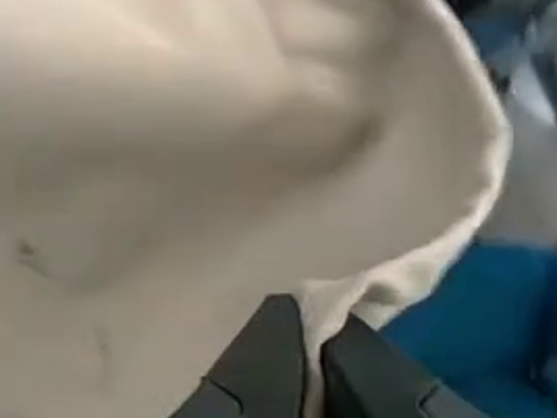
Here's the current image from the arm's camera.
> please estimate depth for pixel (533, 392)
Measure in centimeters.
Maybe 88.6 centimeters.
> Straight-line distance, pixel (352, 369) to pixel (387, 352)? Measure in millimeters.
Just about 7 millimeters.
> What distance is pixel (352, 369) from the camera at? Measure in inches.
Approximately 3.1 inches.
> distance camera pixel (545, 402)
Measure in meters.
Somewhere near 0.877 meters.
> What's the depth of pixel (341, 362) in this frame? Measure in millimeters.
81 millimeters, roughly.
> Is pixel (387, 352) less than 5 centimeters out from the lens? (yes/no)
No
